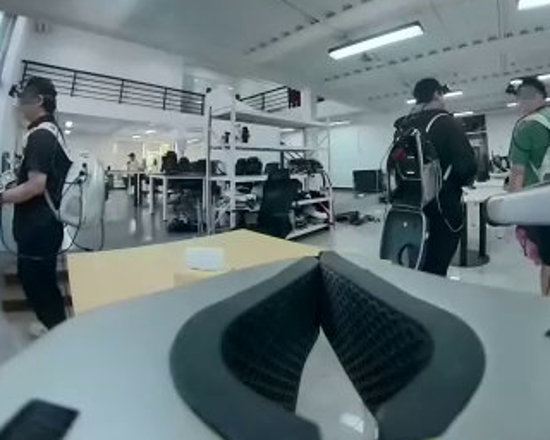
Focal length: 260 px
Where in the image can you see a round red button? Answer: I can't tell, because I don't see any round red button.
I'd like to know which is nearer the camera: the point at (114, 255) or the point at (423, 0). Answer in a sentence. Answer: Weighing the point at (114, 255) against the point at (423, 0) for camera distance, the nearer is the point at (114, 255).
Point to any box, then give the depth in cm. Answer: (208, 258), 85 cm
